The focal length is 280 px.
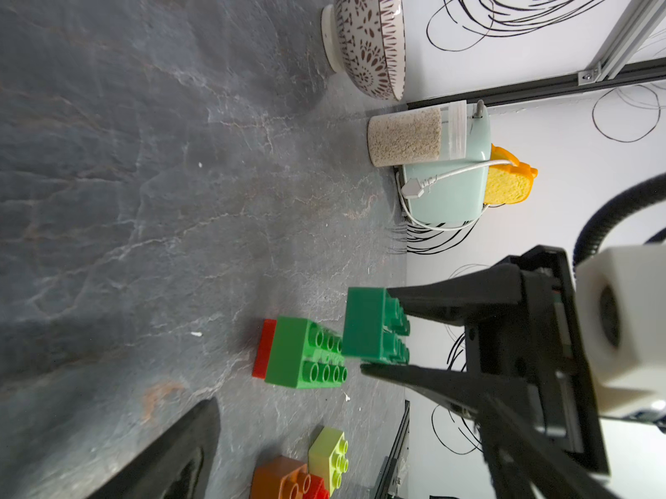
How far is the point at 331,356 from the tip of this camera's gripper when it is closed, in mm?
76

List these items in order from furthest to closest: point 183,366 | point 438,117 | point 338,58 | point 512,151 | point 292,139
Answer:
1. point 512,151
2. point 438,117
3. point 338,58
4. point 292,139
5. point 183,366

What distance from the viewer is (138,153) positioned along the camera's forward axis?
10.7 cm

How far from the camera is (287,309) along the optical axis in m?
0.198

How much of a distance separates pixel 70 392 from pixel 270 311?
99mm

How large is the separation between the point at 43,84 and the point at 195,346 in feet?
0.322

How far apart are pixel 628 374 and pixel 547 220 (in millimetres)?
688

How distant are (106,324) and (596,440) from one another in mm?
195

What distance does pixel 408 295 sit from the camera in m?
0.151

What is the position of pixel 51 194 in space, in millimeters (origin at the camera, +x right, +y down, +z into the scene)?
(-81, -15, 85)

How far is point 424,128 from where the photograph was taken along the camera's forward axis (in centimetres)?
34.1

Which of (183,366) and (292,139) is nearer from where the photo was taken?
(183,366)

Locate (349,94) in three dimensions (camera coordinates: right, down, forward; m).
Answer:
(0.019, -0.160, 0.308)

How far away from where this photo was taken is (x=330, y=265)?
26.5 cm

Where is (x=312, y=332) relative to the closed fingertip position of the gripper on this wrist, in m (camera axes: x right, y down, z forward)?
(-0.016, -0.010, 0.053)

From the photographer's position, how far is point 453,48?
1.813ft

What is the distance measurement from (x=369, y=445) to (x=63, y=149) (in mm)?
438

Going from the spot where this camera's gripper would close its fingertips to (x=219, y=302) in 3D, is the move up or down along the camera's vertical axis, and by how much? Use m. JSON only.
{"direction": "up", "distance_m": 0.026}

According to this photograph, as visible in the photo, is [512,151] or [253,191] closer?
[253,191]

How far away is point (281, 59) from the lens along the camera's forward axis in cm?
19.0

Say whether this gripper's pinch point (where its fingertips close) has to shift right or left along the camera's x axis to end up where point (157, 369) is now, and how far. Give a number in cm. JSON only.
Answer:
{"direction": "left", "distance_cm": 7.4}

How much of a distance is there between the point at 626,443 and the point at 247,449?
0.802 meters

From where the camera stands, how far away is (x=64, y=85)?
88 millimetres

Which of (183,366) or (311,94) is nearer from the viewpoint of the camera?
(183,366)

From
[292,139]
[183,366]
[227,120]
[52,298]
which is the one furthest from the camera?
[292,139]

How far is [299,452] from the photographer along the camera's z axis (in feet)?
0.697

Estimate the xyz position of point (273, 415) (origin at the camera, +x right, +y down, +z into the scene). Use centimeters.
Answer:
(-3.8, 10.1, 18.2)
